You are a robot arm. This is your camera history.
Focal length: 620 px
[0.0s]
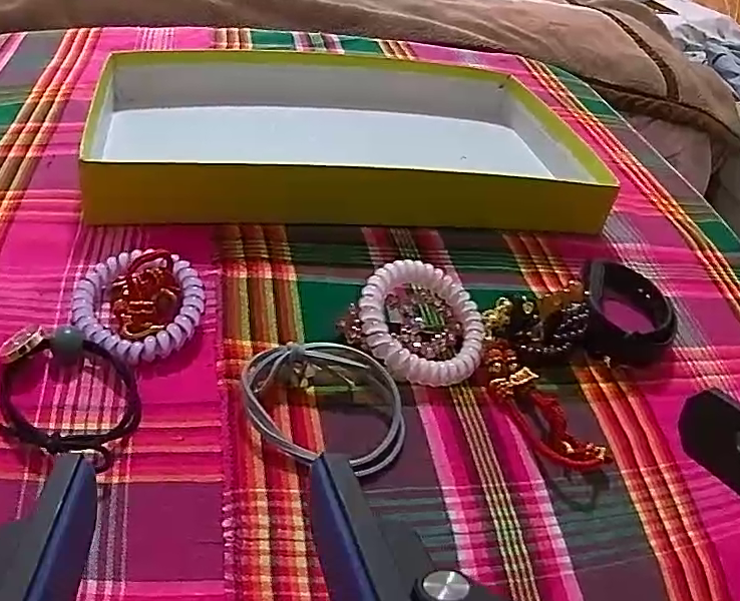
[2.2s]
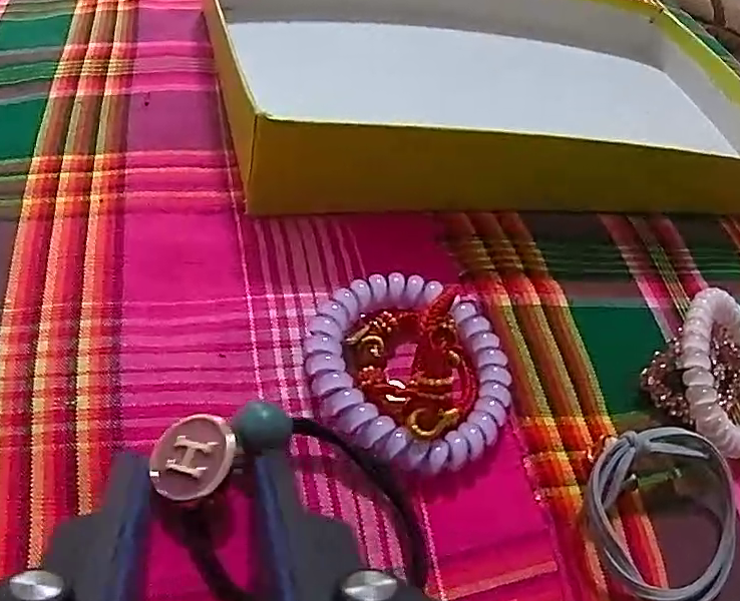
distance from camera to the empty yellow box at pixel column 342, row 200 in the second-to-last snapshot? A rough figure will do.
The camera is 285 mm from the empty yellow box at pixel column 342, row 200 in the second-to-last snapshot.
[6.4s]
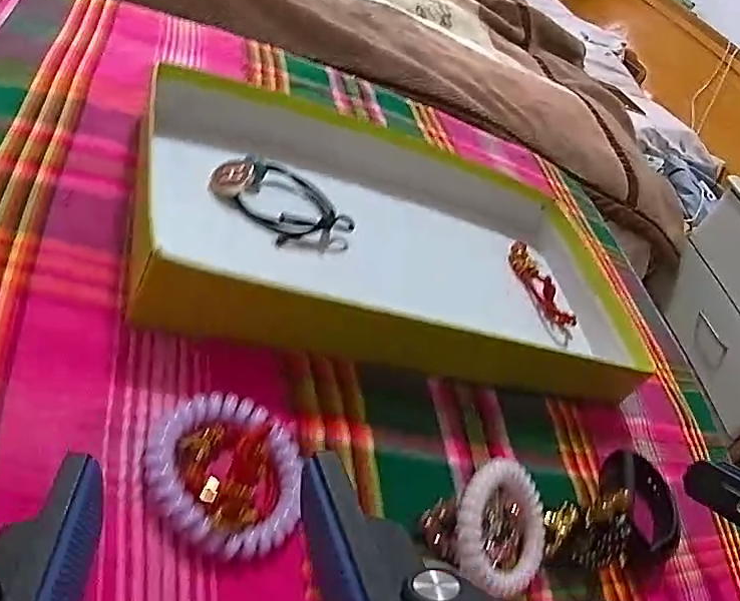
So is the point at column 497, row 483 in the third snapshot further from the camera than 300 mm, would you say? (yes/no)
no
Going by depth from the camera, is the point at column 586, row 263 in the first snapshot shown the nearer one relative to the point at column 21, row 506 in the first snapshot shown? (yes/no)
no
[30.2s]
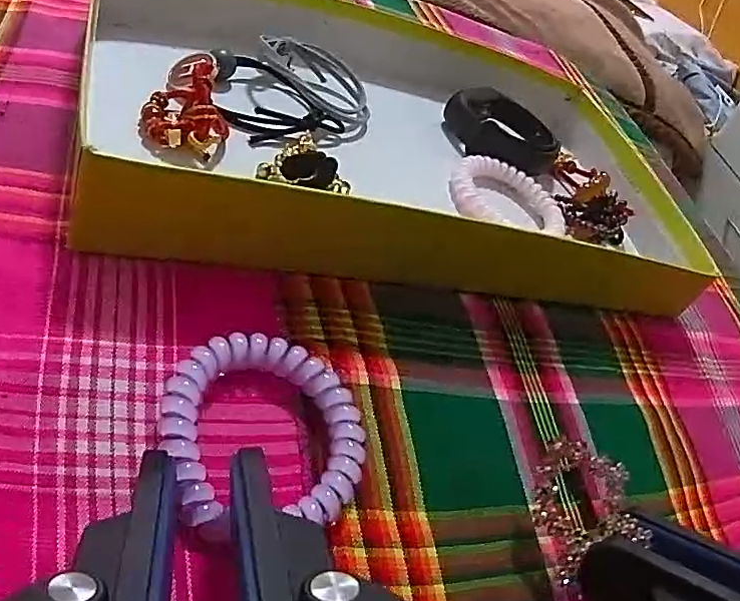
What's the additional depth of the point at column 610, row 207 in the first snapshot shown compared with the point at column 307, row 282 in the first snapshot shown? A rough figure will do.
I'd say 70 mm.
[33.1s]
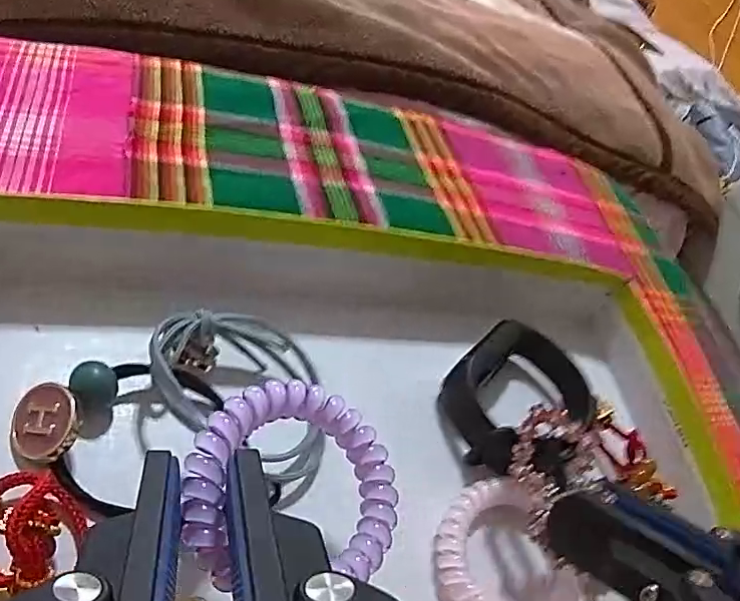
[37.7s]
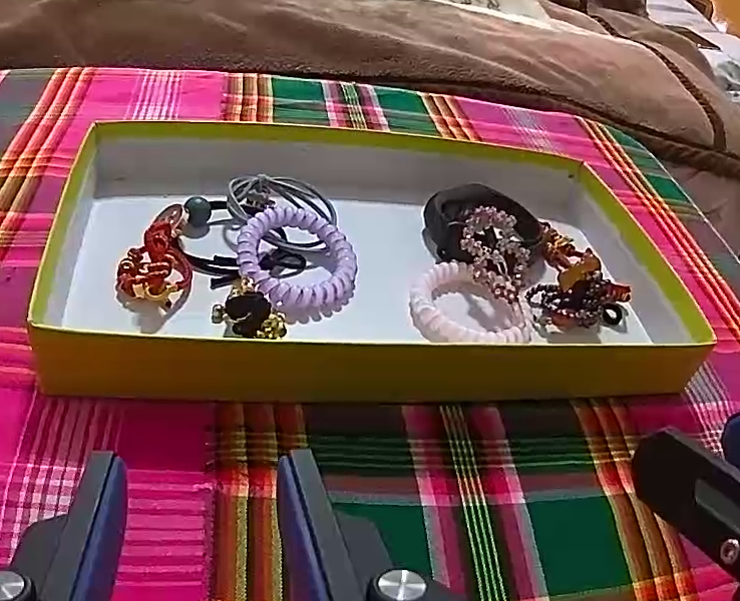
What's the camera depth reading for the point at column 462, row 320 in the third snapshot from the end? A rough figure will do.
That's 208 mm.
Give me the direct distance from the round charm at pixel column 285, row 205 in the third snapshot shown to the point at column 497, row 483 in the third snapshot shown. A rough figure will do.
Roughly 166 mm in a straight line.
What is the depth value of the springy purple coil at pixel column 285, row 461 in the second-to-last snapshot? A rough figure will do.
Maybe 168 mm.
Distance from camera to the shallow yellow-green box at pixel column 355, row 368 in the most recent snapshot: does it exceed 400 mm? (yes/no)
no
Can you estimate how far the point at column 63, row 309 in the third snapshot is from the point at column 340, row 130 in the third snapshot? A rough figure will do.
200 mm or so.
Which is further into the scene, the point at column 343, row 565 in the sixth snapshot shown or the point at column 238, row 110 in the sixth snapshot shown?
The farther one is the point at column 238, row 110 in the sixth snapshot shown.
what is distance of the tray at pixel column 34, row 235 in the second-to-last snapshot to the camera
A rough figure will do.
Depth: 154 mm.
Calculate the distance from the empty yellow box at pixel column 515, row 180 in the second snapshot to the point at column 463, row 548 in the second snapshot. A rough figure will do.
Looks like 115 mm.
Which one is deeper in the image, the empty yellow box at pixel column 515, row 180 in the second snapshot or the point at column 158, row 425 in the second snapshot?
The empty yellow box at pixel column 515, row 180 in the second snapshot is deeper.
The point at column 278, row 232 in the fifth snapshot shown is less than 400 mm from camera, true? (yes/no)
yes
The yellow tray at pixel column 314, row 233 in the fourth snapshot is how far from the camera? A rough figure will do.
Its depth is about 172 mm.
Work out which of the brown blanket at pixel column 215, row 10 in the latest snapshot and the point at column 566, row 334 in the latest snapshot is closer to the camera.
The point at column 566, row 334 in the latest snapshot sits closer.
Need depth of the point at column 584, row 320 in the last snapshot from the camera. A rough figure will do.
Estimated at 281 mm.
